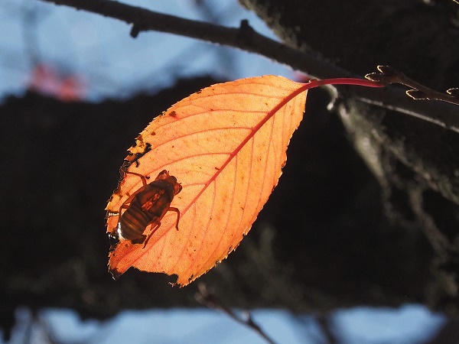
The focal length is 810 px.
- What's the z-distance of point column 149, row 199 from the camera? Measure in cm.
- Roughly 26.5 centimetres from the viewpoint.
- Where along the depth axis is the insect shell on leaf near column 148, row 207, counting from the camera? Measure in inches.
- Its depth is about 10.5 inches.
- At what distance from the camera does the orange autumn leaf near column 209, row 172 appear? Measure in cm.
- I'd estimate 26.9 centimetres.
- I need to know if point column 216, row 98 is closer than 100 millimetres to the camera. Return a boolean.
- False
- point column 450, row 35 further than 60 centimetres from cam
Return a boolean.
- False
